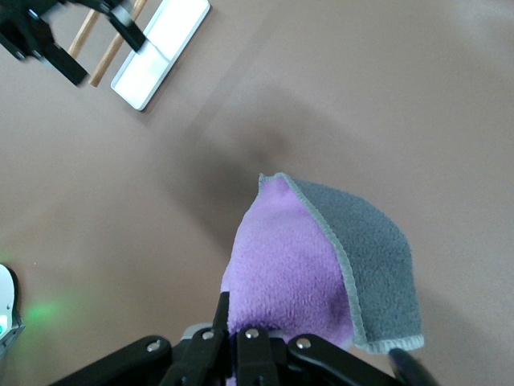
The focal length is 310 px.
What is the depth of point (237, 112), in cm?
51.9
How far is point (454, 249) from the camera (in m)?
0.37
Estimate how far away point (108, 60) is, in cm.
54.0
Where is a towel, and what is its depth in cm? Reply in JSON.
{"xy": [320, 265], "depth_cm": 15.0}
